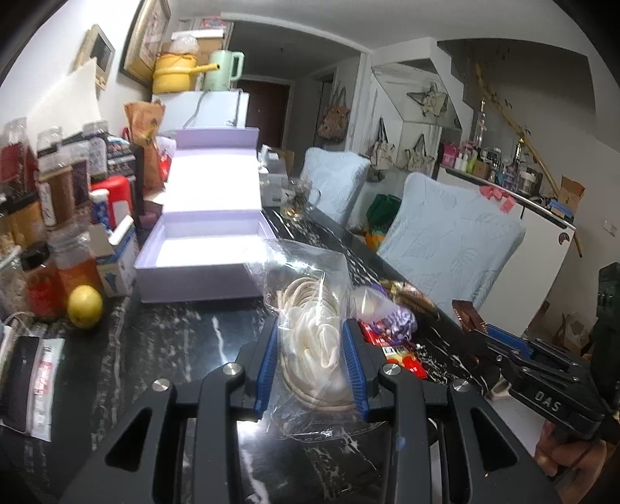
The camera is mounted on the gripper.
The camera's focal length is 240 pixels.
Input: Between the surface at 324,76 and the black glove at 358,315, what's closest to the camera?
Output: no black glove in view
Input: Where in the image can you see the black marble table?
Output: 174,341
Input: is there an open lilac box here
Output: yes
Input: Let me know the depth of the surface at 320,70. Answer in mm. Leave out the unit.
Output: 2408
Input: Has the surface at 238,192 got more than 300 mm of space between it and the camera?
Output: yes
